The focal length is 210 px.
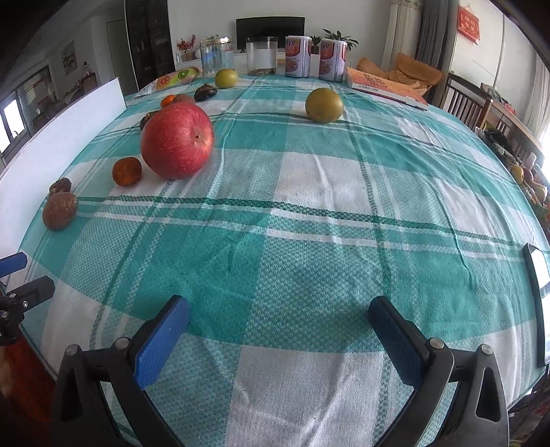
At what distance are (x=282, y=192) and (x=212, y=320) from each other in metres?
0.10

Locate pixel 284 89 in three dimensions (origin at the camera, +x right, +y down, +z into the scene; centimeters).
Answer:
(1.2, -28.7, 34.1)

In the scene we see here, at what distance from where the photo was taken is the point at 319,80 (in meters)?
0.41

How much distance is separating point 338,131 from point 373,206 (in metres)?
0.13

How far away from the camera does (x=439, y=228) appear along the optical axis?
142 mm

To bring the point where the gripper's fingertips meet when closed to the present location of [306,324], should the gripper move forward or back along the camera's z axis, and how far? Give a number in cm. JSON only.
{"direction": "back", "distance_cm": 2.6}

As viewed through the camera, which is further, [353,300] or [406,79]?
[406,79]

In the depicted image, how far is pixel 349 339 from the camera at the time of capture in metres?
0.10

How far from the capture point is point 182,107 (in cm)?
13.0

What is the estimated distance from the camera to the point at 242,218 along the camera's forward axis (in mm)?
143

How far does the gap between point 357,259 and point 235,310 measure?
7.9 centimetres

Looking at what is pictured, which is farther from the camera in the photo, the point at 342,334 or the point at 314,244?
the point at 314,244

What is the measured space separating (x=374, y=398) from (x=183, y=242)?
0.483 feet

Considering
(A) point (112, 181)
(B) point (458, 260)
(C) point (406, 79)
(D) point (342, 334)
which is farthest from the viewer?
(C) point (406, 79)

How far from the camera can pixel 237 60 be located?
1.386ft

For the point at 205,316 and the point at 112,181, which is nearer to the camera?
the point at 205,316

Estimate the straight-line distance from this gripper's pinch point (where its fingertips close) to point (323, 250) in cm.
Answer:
3.9

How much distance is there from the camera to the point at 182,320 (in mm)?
94

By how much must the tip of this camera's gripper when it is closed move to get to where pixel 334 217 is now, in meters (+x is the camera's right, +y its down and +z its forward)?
(0.039, -0.050, 0.018)

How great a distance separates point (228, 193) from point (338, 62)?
0.48 m

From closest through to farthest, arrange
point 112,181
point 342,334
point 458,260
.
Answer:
point 342,334 → point 458,260 → point 112,181

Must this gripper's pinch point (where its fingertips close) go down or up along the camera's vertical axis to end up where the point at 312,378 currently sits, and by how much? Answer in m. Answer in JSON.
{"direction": "down", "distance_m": 0.033}

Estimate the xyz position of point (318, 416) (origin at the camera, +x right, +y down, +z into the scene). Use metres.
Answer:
(0.019, 0.087, 0.074)

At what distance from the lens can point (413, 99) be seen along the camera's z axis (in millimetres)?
344

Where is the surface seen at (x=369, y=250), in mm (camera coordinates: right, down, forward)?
(60, 9, 130)

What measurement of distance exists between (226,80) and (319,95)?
0.25 meters

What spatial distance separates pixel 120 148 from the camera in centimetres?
22.6
